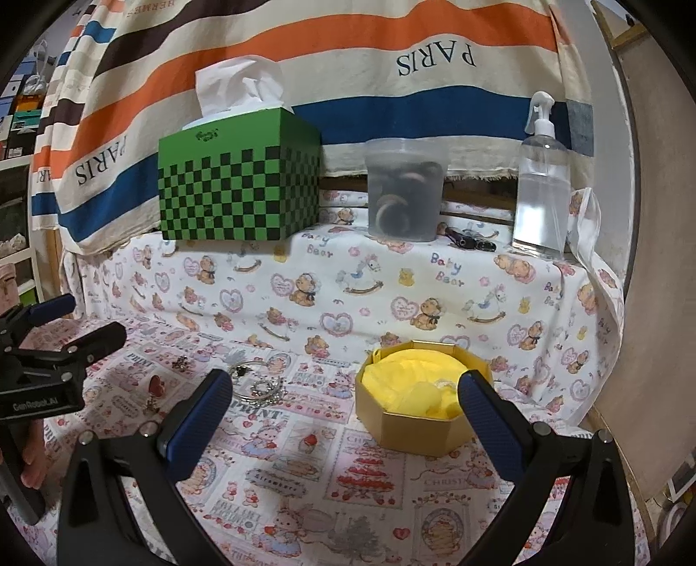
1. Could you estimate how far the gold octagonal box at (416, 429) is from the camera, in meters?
0.169
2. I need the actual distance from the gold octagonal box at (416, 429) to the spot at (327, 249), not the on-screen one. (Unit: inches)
7.2
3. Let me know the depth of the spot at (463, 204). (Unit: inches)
12.5
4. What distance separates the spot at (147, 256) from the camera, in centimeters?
31.6
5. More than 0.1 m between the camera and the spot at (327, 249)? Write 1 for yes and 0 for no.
1
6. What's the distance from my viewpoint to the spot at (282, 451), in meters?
0.177
